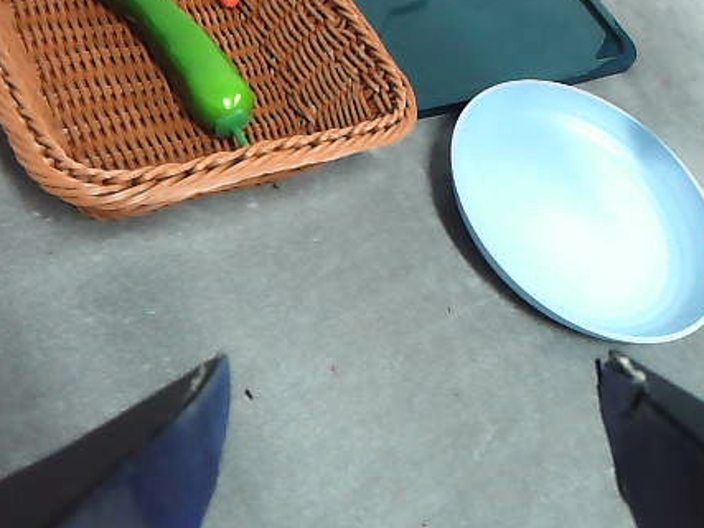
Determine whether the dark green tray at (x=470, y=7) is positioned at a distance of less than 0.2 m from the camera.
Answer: No.
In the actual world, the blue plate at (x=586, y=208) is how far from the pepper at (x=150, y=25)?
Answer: Approximately 0.287 m.
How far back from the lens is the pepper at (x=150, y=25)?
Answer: Approximately 0.396 m.
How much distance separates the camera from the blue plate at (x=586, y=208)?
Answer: Approximately 0.484 m.
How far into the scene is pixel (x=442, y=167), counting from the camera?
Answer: Approximately 0.463 m.
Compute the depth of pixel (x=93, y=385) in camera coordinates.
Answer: Approximately 0.328 m.
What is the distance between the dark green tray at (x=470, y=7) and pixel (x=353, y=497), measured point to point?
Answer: Approximately 0.379 m.
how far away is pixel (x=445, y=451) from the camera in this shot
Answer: Approximately 0.364 m.
